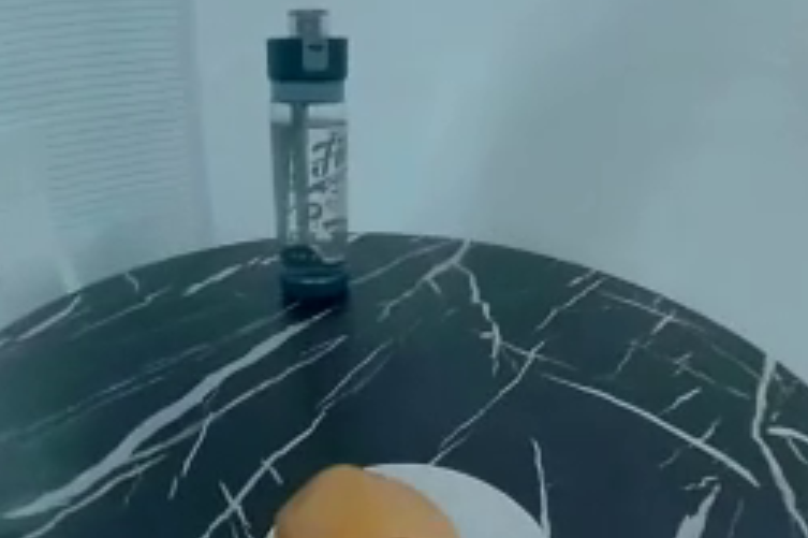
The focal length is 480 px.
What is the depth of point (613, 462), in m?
0.299
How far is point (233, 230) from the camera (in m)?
1.199
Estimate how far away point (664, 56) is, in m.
0.475
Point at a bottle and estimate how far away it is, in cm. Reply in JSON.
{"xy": [307, 66], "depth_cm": 37.1}
